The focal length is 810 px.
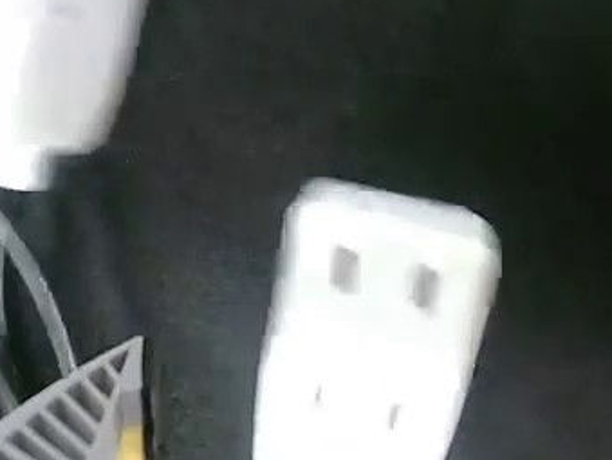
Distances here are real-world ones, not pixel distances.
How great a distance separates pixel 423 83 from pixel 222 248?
0.050 metres

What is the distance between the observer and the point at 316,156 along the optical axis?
0.513 ft

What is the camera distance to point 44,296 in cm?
16.6

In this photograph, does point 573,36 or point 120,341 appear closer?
point 573,36

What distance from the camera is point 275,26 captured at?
15.4cm

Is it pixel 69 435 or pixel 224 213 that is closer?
pixel 69 435

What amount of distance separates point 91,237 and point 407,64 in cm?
7.4

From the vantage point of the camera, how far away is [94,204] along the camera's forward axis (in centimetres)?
16.9

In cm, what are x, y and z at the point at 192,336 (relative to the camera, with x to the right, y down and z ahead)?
(-2.4, 2.2, 17.0)

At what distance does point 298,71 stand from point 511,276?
0.177 ft

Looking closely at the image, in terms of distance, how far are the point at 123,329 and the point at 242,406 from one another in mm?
31

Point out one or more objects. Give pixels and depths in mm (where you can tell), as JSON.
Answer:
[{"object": "white outlet socket", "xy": [374, 354]}, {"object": "black worktop", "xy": [574, 33], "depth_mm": 143}]

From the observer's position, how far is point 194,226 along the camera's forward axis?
16.5 cm

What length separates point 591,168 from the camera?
0.479 ft

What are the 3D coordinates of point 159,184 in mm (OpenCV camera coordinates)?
(-30, -9, 165)

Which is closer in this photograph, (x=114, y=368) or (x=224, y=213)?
(x=114, y=368)

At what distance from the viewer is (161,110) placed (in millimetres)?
163

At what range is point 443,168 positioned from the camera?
152mm
